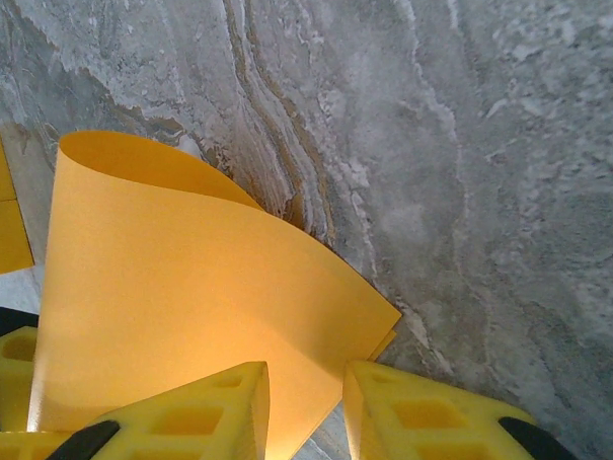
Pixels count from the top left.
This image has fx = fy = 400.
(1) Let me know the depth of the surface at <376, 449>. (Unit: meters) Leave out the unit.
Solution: 0.062
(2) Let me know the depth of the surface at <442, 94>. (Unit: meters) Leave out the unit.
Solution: 0.068
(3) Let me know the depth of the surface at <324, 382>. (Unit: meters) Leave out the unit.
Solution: 0.096
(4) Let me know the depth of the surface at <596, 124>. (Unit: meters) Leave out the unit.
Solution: 0.056
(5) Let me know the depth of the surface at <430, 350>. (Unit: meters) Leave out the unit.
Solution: 0.080
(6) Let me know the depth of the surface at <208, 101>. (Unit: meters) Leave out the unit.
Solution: 0.105
